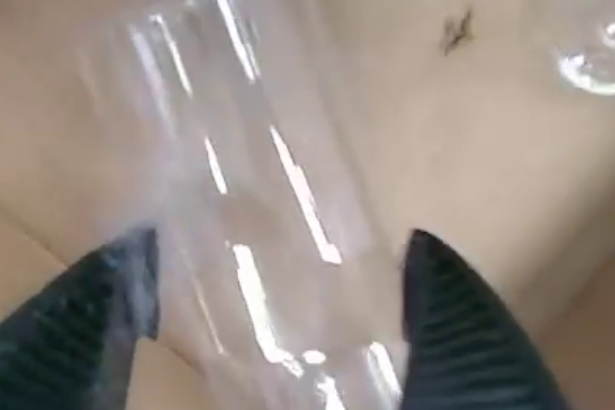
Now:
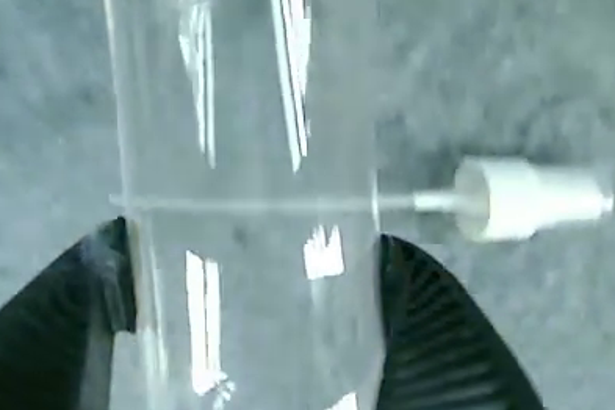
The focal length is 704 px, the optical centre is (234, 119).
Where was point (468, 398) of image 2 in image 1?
on the gripper
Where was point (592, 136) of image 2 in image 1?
out of view
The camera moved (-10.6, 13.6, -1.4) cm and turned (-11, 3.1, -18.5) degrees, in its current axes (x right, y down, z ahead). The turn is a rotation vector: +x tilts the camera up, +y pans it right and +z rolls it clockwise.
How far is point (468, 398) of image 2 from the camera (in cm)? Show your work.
Same point in image 1: it moves with the camera, so can't triangulate
Estimated depth: about 8.7 cm
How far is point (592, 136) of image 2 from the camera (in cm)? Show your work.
Same point in image 1: out of view, so can't triangulate
Estimated depth: about 21.9 cm
